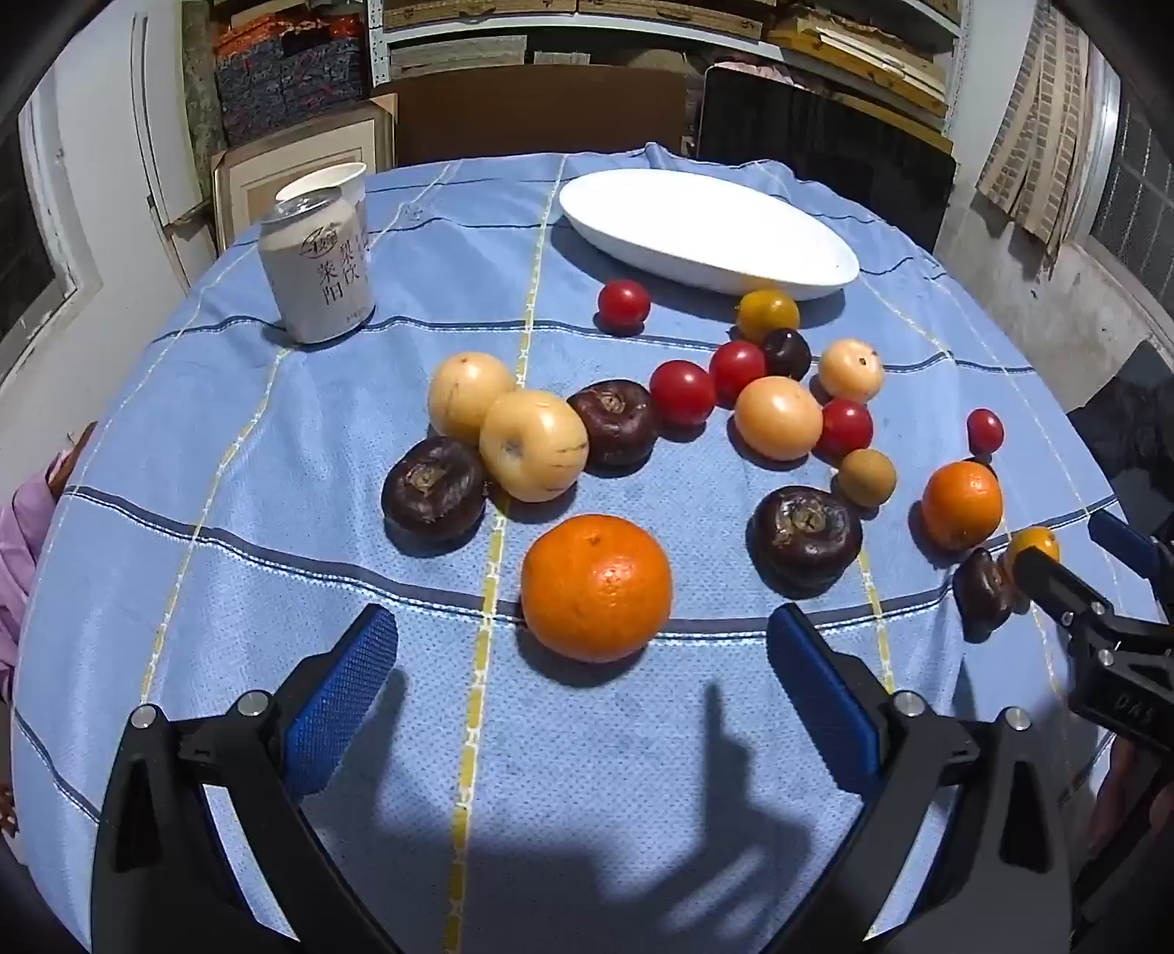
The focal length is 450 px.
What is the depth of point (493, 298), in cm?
26.9
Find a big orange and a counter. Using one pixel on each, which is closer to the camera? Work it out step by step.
Big orange: at (595, 588), depth ≈ 11.9 cm
Counter: at (219, 588), depth ≈ 14.4 cm
Depths: 11.9 < 14.4
Closer: big orange
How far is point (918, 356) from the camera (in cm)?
26.3
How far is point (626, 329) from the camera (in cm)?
24.6
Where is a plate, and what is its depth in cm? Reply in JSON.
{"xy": [704, 229], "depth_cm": 35.5}
